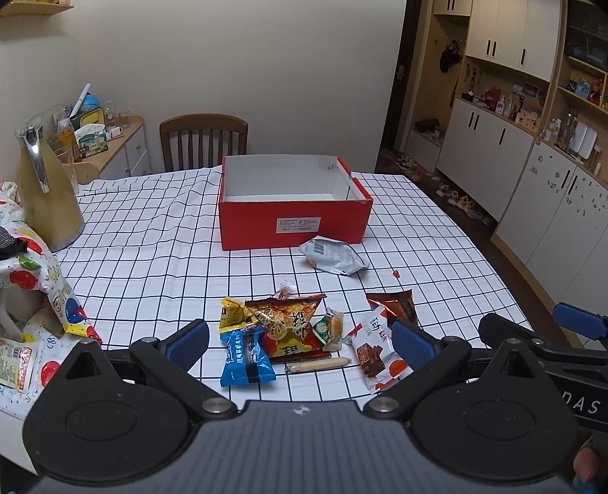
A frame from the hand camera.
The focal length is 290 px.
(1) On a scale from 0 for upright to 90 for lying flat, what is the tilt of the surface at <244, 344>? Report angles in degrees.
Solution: 88
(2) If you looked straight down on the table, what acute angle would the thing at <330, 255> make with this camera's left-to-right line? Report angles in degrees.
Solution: 12
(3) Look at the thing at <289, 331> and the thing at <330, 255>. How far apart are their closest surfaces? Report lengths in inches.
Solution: 5
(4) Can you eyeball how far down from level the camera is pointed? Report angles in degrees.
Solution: 40
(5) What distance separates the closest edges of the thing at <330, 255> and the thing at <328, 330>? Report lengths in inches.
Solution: 4
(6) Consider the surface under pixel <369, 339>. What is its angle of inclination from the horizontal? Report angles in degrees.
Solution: 48
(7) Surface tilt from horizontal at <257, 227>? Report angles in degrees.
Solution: 87
